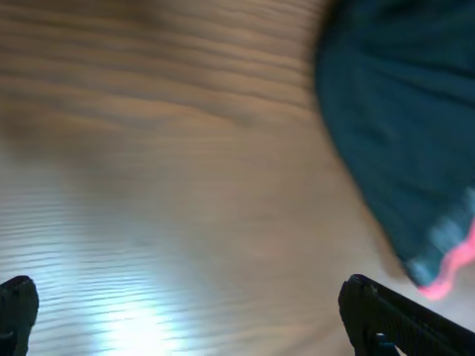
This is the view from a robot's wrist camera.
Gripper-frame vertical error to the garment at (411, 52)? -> 4.8 cm up
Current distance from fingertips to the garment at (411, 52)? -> 31.2 cm
